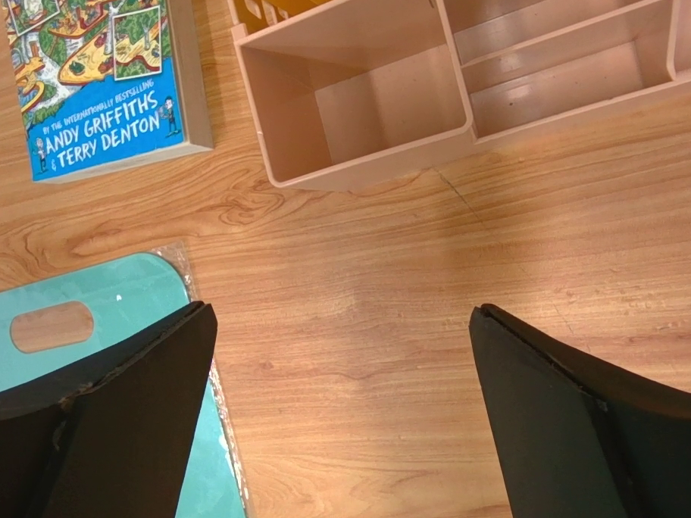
estimated 3D distance, the surface at column 626, row 56 to the surface at column 108, row 396 (cm): 25.3
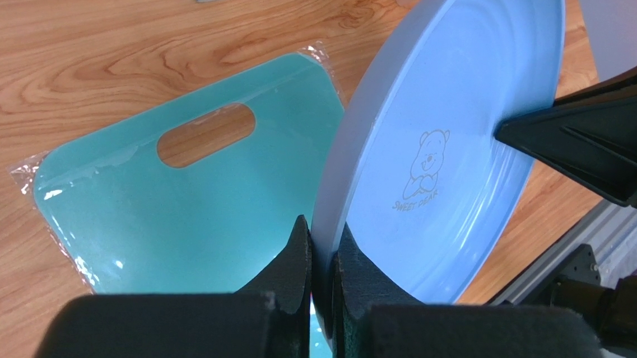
estimated 3D distance, the surface at column 460, row 96 to the surface at column 296, row 12 (cm): 21.8
